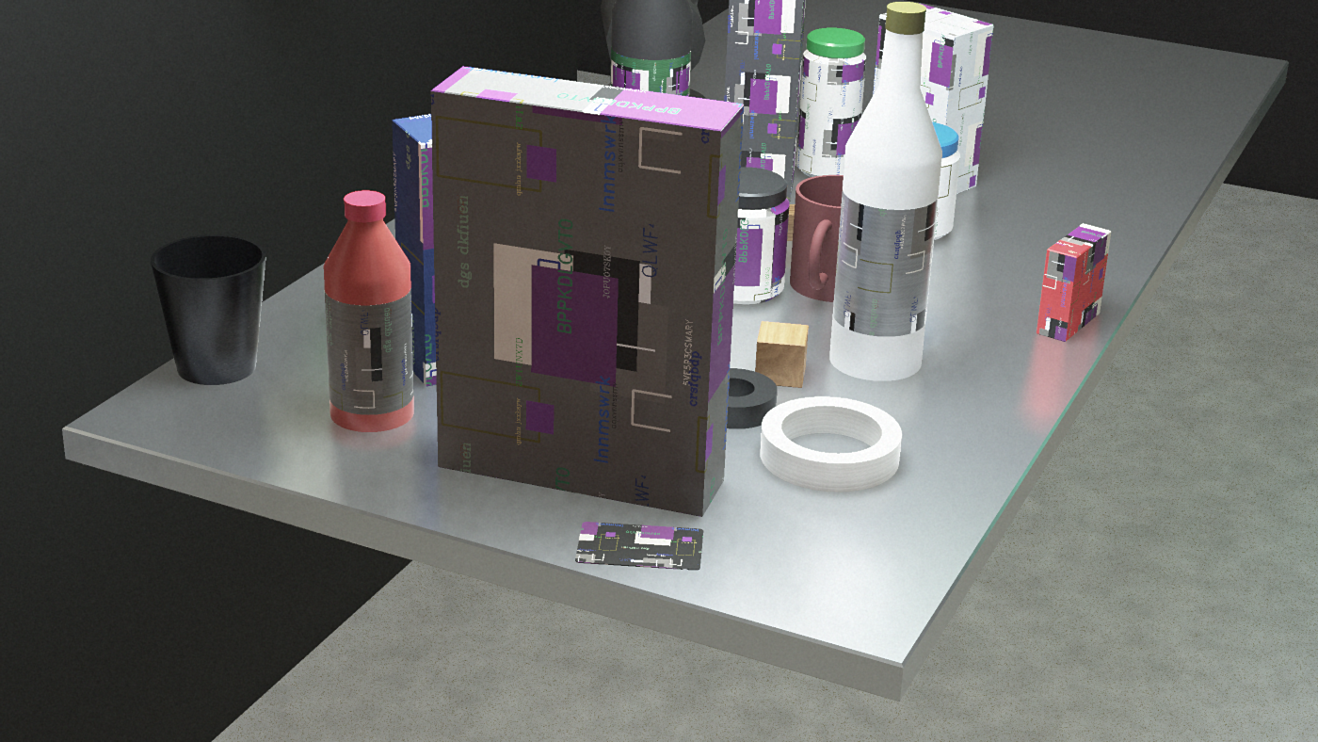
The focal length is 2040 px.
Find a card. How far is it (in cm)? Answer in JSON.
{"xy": [640, 545], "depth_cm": 142.1}
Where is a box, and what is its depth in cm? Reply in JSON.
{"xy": [1073, 282], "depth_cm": 171.3}
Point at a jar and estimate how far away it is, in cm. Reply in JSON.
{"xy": [829, 99], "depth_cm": 201.6}
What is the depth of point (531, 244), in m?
1.407
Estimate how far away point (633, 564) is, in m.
1.399
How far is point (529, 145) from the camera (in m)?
1.375
